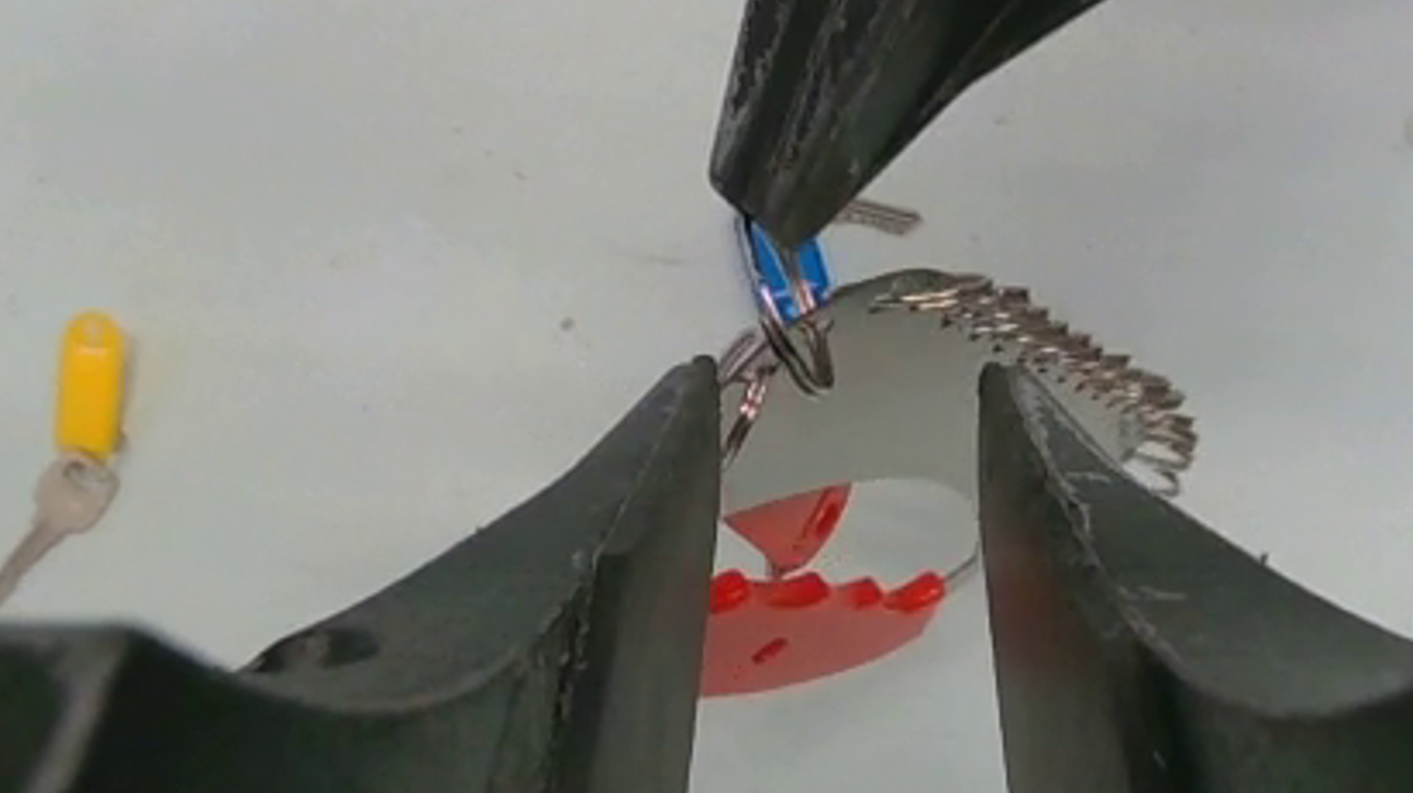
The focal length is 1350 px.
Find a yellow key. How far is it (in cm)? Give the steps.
Position in the image: (94, 353)
Edge pixels: (85, 451), (97, 314)
Apparent span = √((97 − 85)² + (451 − 314)²) = 138 px
Physical span ≈ 4.3 cm
Distance from the camera = focal length × physical span ÷ apparent span = 1350 × 4.3 ÷ 138 = 42.1 cm
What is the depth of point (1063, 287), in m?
0.39
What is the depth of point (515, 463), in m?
0.39
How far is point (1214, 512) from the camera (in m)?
0.35
